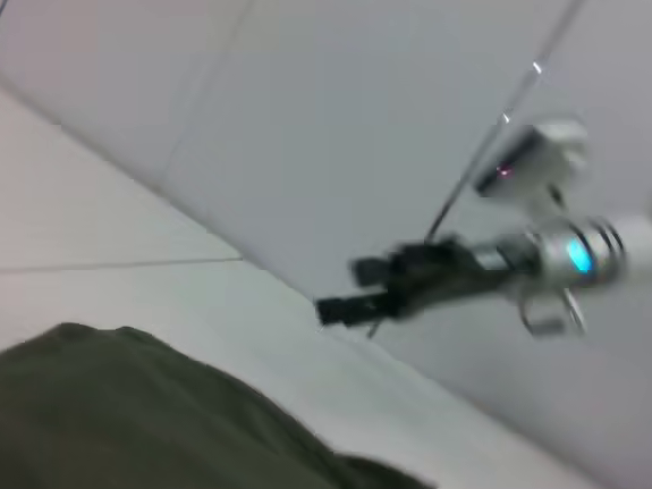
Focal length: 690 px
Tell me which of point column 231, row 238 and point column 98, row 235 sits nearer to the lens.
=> Point column 98, row 235
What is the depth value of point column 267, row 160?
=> 35.0 inches
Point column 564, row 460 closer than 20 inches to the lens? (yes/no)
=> No
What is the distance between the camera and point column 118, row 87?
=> 37.9 inches
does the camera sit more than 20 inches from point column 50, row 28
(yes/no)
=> Yes
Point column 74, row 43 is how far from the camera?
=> 38.8 inches
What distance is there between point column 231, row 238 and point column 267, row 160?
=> 4.5 inches
